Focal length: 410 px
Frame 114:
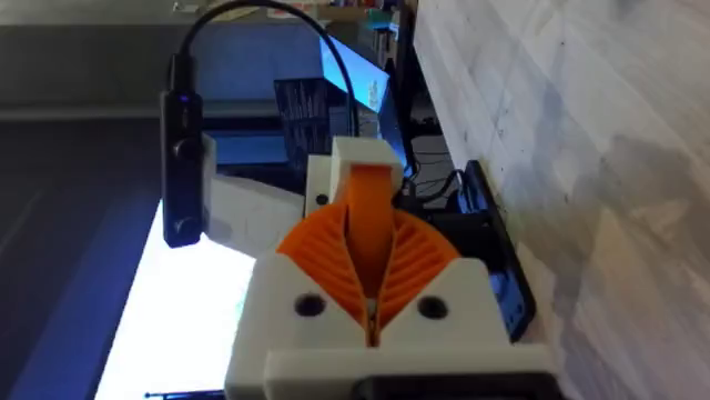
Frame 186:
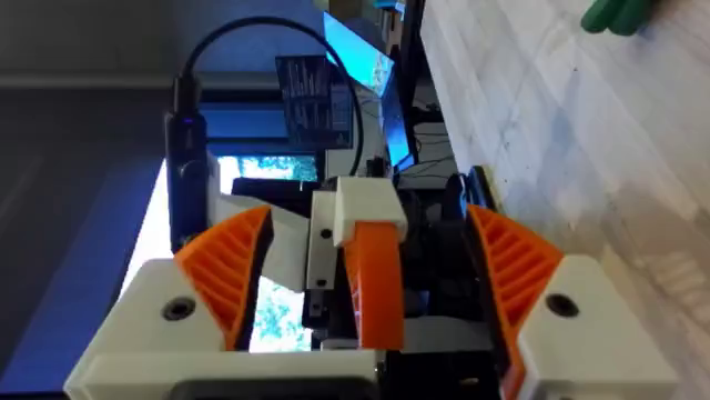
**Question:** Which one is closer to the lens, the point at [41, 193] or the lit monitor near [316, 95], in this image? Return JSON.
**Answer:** {"answer": "lit monitor near [316, 95]"}

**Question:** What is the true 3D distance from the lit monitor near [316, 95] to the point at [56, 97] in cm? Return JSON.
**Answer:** {"answer_cm": 283}

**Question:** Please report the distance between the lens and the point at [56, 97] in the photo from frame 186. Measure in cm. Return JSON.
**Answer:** {"answer_cm": 356}

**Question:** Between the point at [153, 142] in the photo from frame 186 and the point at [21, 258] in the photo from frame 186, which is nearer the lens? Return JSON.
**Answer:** {"answer": "point at [21, 258] in the photo from frame 186"}

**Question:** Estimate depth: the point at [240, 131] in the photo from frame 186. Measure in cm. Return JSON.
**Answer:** {"answer_cm": 376}

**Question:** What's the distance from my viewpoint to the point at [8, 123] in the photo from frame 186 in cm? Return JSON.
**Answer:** {"answer_cm": 329}

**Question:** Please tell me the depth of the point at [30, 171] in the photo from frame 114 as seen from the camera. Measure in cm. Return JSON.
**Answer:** {"answer_cm": 322}

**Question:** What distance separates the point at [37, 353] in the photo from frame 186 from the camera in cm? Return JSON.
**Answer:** {"answer_cm": 218}

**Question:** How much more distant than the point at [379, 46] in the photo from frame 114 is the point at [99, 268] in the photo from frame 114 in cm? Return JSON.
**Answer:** {"answer_cm": 86}

